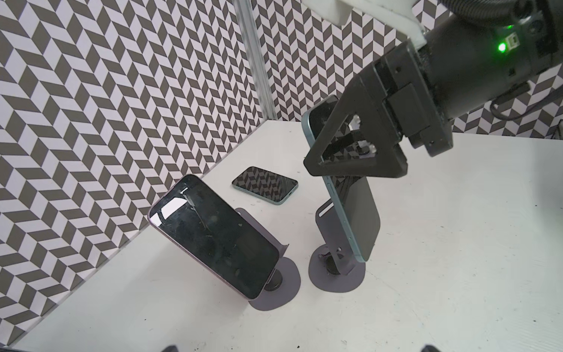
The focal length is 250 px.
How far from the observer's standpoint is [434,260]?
330mm

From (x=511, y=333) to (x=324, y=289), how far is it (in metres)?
0.210

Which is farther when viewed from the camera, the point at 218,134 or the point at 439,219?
the point at 218,134

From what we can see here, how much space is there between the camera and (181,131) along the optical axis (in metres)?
0.621

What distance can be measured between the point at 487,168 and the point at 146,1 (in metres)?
0.691

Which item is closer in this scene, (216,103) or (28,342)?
(28,342)

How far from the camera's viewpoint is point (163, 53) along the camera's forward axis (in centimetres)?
56.9

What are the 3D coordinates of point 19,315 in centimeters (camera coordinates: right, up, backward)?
(-42.7, -21.4, -40.6)

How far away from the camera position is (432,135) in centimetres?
15.6

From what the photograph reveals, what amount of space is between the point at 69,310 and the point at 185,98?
44.5 centimetres

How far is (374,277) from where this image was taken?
0.329m

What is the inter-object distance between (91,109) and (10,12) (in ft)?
0.427

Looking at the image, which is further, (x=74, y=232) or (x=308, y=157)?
(x=74, y=232)

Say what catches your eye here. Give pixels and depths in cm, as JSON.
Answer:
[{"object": "table", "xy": [472, 279], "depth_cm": 29.7}]

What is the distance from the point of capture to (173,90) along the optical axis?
596 mm

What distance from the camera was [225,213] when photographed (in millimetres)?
309

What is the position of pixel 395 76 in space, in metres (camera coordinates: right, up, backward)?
(0.068, 0.054, -0.154)

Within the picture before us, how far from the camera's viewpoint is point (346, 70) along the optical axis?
0.684 meters
